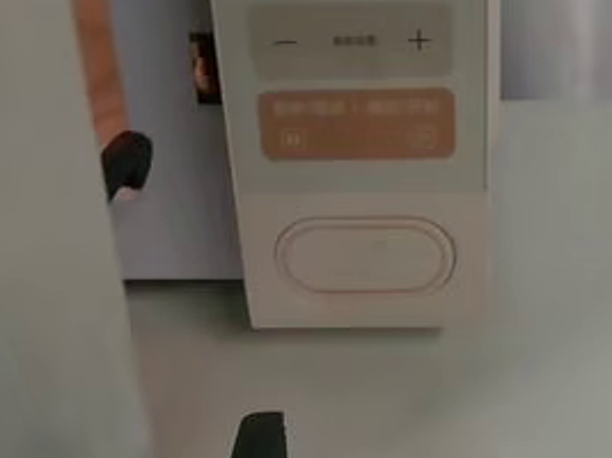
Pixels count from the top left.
So how long's the button at pixel (x=365, y=257), in mm? Just the number.
58
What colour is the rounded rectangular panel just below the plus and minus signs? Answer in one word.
Orange
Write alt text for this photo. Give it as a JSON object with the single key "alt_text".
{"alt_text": "A slightly blurry close-up of a pale box-shaped device with a control panel, above a light grey surface, with dark gripper tips at the edges."}
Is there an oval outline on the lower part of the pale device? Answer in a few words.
Yes, there is.
